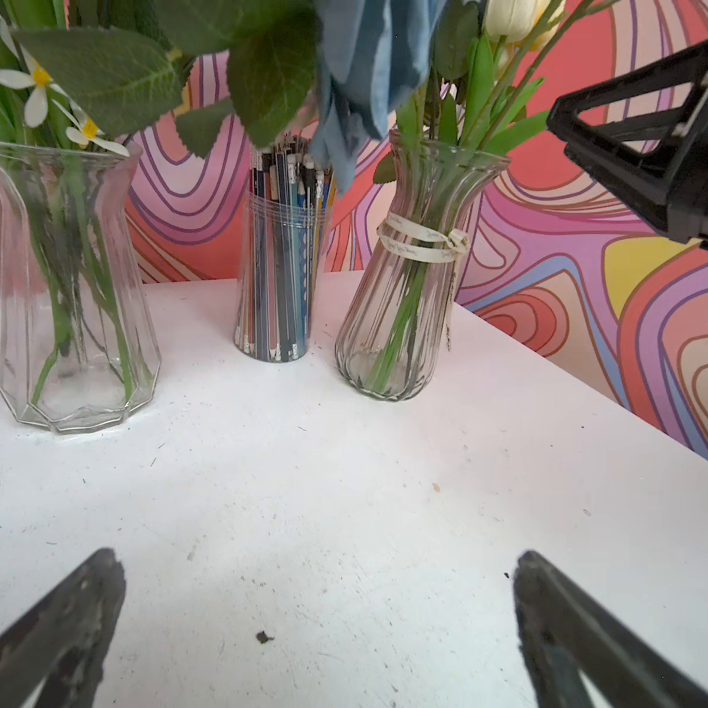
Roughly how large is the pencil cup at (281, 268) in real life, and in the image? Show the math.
Physical size ≈ 14.5 cm
Opposite edges: (274, 361), (287, 205)
Size in the image = √((287 - 274)² + (361 - 205)²) = 157 px
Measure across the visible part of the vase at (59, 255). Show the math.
Physical size ≈ 17.9 cm
Opposite edges: (49, 147), (76, 432)
Size in the image = √((76 - 49)² + (432 - 147)²) = 286 px
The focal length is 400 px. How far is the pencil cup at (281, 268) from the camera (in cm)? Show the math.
Depth = focal length · physical size / size in the image = 400 · 14.5 / 157 = 36.9 cm
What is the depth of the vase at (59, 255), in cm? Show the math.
Depth = focal length · physical size / size in the image = 400 · 17.9 / 286 = 25.0 cm
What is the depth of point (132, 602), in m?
0.208
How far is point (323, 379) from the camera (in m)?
0.403
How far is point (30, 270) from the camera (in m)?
0.248
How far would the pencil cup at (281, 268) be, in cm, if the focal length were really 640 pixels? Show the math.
Depth = focal length · physical size / size in the image = 640 · 14.5 / 157 = 59.1 cm
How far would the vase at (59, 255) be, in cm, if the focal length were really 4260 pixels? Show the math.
Depth = focal length · physical size / size in the image = 4260 · 17.9 / 286 = 266.6 cm
